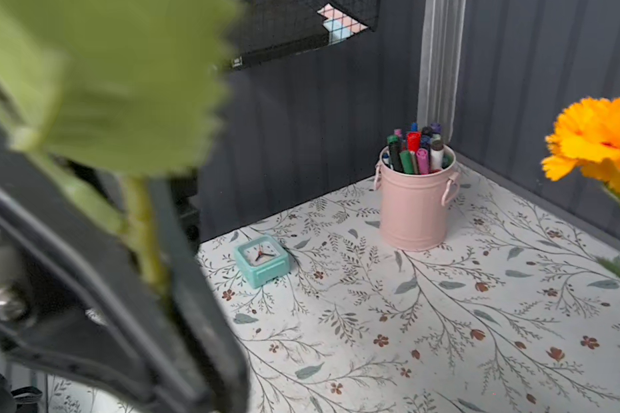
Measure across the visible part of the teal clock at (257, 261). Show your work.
Physical size: about 7.2 cm
Edge pixels: (239, 271), (285, 248)
Size in the image = sqrt((285 - 239)^2 + (271 - 248)^2) = 51 px
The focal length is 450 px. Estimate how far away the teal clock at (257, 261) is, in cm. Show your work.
Distance = focal length * physical size / size in the image = 450 * 7.2 / 51 = 63.5 cm
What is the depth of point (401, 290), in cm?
57.9
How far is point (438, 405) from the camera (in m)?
0.450
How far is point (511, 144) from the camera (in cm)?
73.3
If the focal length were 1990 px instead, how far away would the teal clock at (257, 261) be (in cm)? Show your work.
Distance = focal length * physical size / size in the image = 1990 * 7.2 / 51 = 280.9 cm
